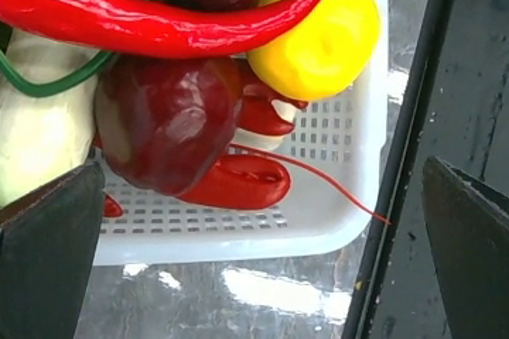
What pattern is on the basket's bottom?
A grid of small rectangular holes.
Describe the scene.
A white plastic basket holds what look like toy fruits and vegetables, including a long shiny red pepper, a dark red round item and a yellow one. It sits on a grey, glossy surface beside a black edge, with a thin red strand hanging over the basket's rim. Dark gripper fingers show at both sides of the view.
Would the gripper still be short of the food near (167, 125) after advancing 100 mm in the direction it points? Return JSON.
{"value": false}
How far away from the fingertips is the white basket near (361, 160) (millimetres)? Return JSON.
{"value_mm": 184}
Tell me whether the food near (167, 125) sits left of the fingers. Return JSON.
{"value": true}
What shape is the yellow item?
The yellow item is rounded, like a lemon.
